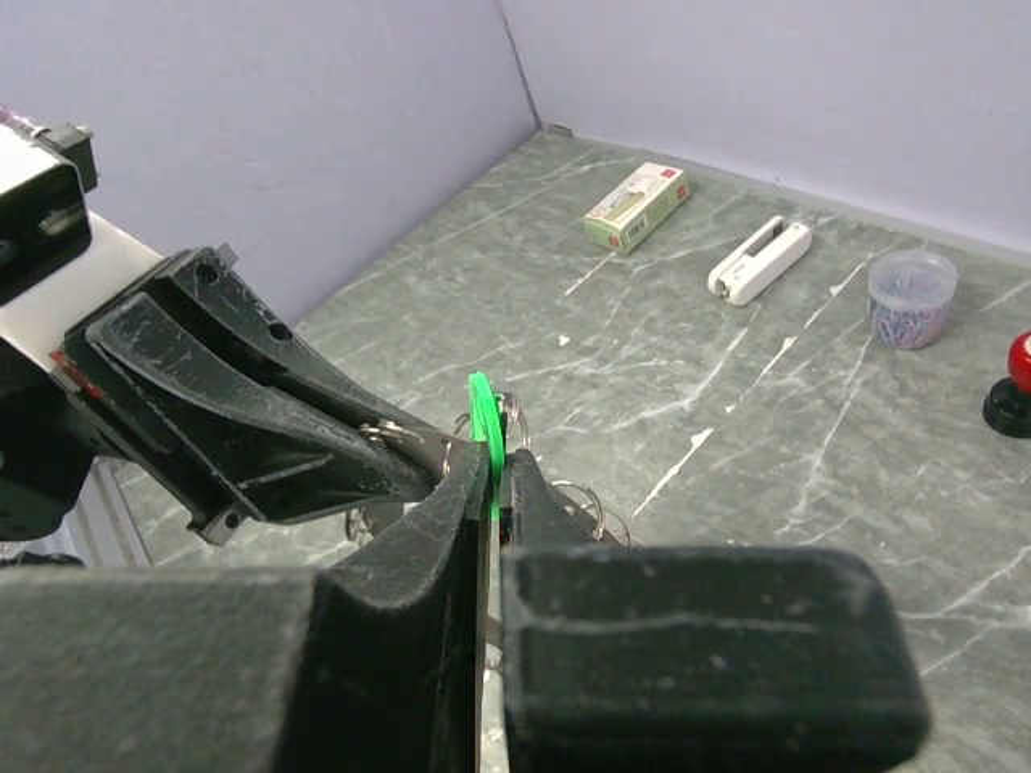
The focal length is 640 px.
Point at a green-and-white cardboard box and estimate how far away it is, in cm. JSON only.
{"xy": [653, 192], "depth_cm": 67.5}
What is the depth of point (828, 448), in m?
0.473
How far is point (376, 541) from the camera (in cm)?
8.8
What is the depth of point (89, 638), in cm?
3.2
